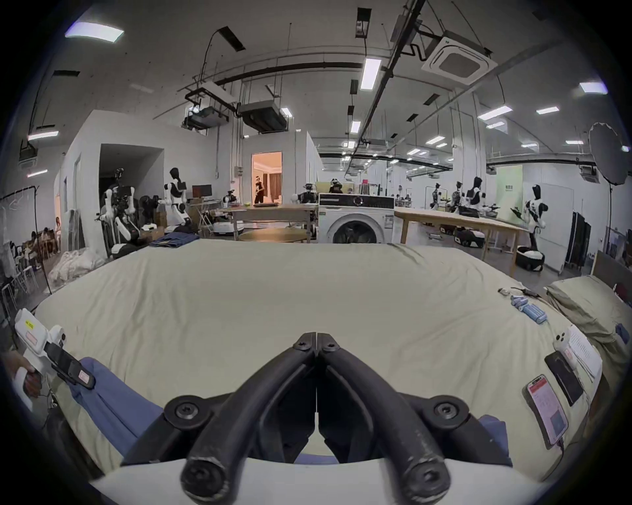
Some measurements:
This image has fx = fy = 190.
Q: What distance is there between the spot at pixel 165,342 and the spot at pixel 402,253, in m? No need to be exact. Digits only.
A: 0.9
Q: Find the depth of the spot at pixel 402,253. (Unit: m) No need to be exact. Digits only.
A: 0.8
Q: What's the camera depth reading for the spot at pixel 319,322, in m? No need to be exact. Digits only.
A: 0.4
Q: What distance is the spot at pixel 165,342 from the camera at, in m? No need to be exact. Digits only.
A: 0.3
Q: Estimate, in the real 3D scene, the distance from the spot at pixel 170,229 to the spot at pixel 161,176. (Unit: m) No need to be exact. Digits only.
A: 1.9
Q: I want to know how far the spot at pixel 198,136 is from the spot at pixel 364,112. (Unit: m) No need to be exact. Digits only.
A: 7.1
